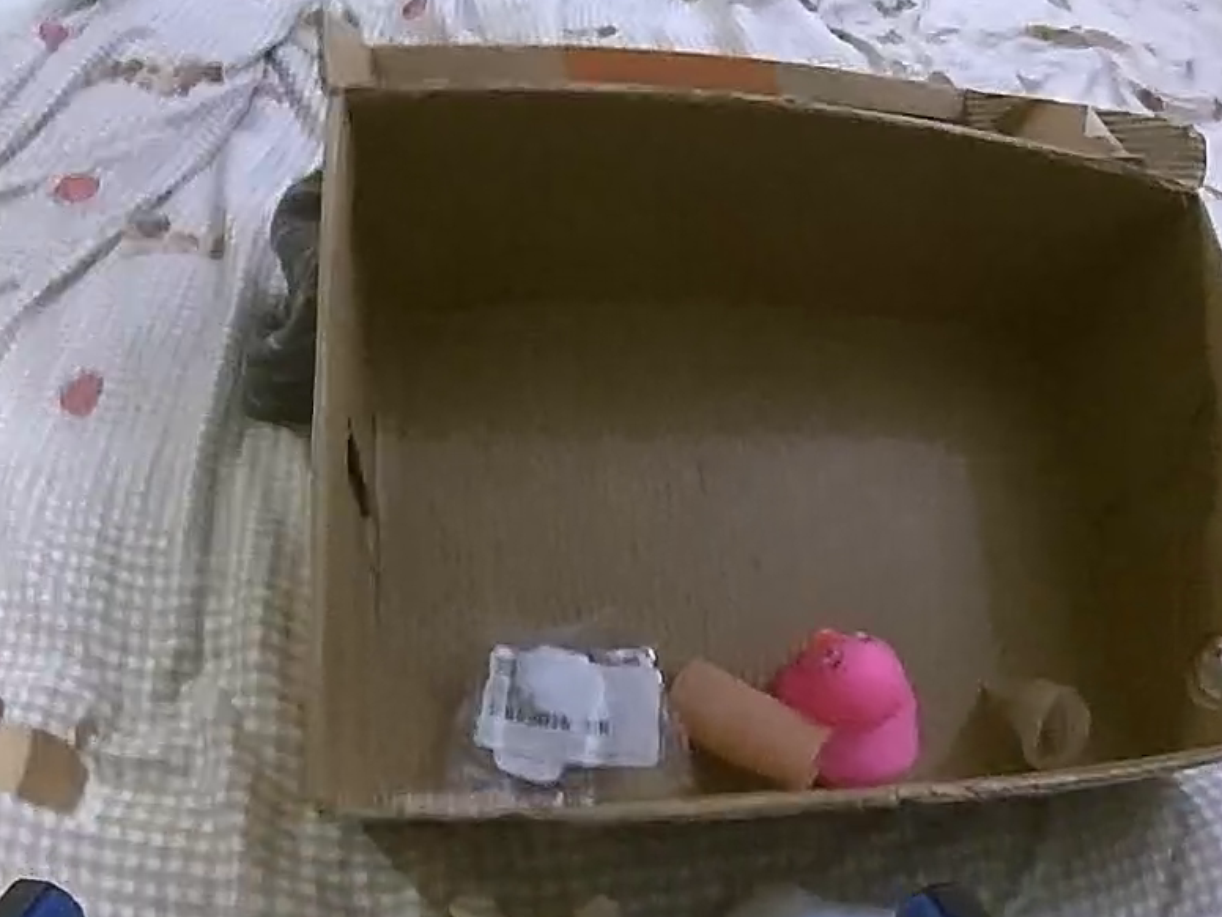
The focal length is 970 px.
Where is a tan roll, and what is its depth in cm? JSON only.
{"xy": [739, 723], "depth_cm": 27.7}
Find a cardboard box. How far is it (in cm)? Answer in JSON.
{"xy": [722, 360], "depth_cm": 32.9}
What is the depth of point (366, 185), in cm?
26.5
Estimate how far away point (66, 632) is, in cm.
30.5
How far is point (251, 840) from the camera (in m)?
0.26
